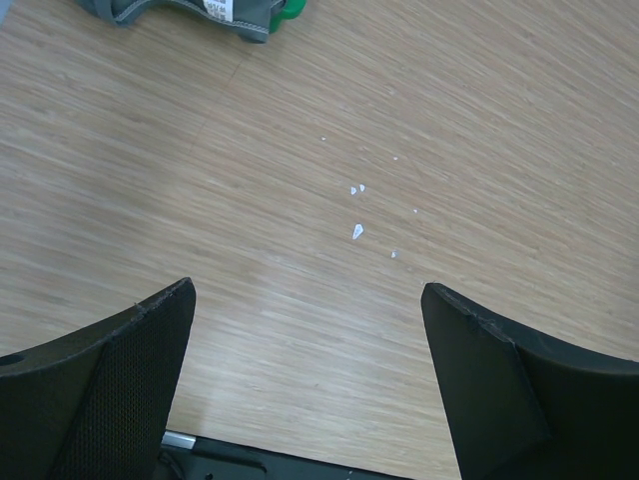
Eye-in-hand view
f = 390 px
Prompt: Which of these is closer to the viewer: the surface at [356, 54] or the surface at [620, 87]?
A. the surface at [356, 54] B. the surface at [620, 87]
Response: A

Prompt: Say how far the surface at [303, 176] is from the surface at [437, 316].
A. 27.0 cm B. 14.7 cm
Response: A

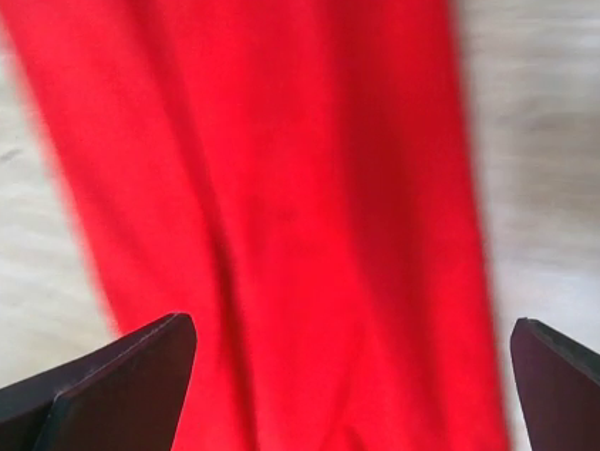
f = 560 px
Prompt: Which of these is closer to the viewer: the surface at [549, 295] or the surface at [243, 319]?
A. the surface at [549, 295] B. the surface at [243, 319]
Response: A

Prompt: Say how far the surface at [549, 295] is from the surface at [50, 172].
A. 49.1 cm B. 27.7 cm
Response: B

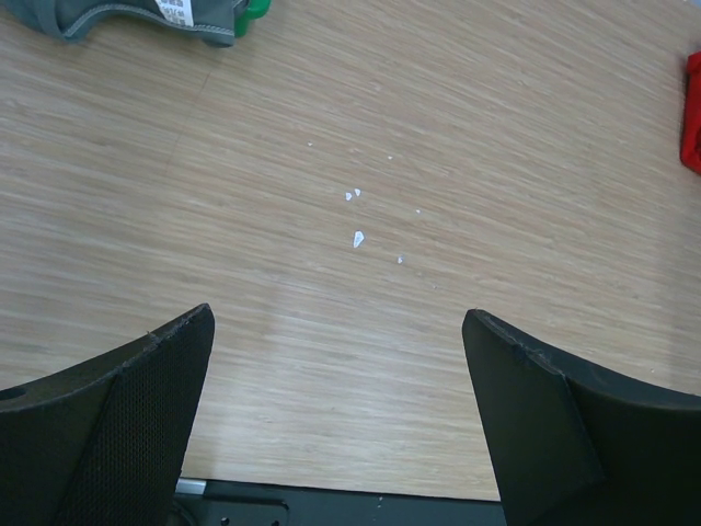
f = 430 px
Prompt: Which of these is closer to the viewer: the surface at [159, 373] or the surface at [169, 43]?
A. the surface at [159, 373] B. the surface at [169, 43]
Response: A

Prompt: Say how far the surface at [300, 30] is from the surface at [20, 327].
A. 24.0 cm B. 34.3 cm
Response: B

